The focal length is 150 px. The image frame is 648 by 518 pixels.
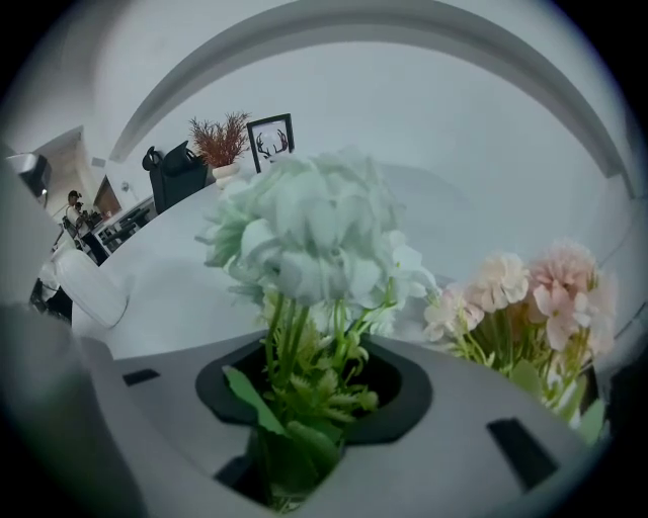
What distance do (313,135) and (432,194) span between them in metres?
0.582

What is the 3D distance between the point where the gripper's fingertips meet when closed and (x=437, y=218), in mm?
290

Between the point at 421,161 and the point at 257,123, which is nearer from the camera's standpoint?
the point at 257,123

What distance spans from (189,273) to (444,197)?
549 millimetres

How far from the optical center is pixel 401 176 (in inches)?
17.64

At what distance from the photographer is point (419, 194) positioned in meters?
0.321

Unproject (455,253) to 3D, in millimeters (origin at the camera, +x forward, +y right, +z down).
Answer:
(163, 182, -6)

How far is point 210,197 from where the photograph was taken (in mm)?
433

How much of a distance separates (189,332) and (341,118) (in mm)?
819

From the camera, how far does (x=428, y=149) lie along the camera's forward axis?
0.503 m

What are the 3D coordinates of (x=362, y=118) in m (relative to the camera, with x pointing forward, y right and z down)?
(0.503, 0.191, -0.590)

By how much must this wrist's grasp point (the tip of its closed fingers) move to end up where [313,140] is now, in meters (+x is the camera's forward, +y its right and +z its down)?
(0.505, -0.014, -0.603)

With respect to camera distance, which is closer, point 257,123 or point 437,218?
point 437,218

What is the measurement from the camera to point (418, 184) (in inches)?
15.23

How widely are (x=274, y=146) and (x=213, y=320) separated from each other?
0.507 metres

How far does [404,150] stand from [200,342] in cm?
85.5

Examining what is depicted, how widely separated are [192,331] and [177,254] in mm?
174

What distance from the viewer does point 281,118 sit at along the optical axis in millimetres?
352

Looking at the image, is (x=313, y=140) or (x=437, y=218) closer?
(x=437, y=218)

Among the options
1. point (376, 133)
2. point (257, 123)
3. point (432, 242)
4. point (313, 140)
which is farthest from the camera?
point (313, 140)

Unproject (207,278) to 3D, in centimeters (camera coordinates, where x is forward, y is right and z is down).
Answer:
(16.0, -13.3, 2.5)

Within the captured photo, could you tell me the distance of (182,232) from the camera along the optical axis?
0.271 meters

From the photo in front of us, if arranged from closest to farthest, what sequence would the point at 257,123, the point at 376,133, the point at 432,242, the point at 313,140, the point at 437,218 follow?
the point at 432,242, the point at 437,218, the point at 257,123, the point at 376,133, the point at 313,140

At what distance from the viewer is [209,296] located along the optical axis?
140mm

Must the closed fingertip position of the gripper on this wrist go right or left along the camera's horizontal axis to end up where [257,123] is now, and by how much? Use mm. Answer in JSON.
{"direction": "left", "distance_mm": 181}

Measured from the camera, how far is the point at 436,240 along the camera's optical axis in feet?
0.611
